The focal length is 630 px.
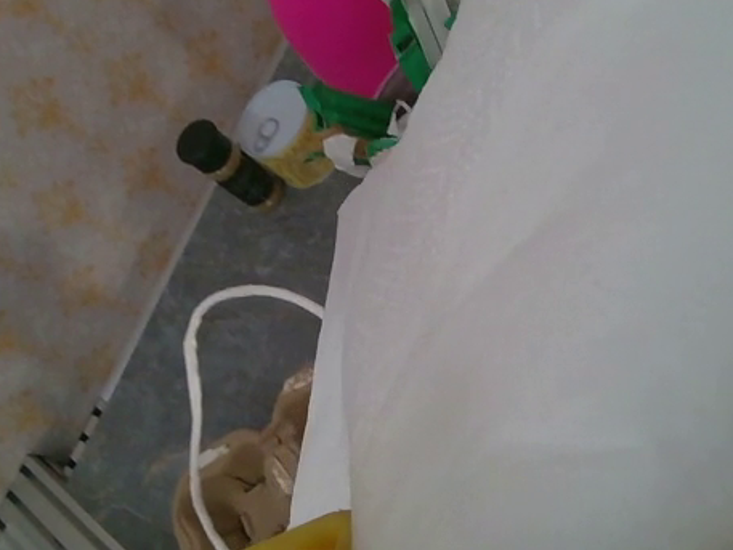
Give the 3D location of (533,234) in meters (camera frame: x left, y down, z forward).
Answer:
(-0.018, -0.004, 0.069)

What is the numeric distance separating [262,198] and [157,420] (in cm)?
23.1

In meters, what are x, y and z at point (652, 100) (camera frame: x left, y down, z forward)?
(-0.029, -0.018, 0.063)

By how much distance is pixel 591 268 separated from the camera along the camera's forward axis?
0.199 ft

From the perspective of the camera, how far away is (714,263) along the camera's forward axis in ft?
0.177

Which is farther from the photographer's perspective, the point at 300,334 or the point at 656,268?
the point at 300,334

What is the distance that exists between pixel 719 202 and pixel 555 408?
0.023m

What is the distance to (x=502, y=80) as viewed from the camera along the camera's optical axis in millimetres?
84

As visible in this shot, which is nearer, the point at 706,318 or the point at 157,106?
the point at 706,318

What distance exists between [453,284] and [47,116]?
23.75 inches

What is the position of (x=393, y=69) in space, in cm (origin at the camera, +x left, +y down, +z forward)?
(-1.6, -12.0, 37.3)

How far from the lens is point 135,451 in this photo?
0.587m

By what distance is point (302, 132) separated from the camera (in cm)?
53.6

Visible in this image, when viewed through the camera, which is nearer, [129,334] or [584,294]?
[584,294]

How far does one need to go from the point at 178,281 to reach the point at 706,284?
62.2 centimetres

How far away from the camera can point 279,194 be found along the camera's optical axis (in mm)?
598

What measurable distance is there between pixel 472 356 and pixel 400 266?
2.9 centimetres

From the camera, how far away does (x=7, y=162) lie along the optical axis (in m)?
0.566

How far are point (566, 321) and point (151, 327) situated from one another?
2.044 feet

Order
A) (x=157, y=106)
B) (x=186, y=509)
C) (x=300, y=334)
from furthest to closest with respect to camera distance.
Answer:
(x=157, y=106) > (x=300, y=334) > (x=186, y=509)

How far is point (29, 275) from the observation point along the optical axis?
0.608 metres

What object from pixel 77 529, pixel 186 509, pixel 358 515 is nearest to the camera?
pixel 358 515

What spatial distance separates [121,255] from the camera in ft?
2.234
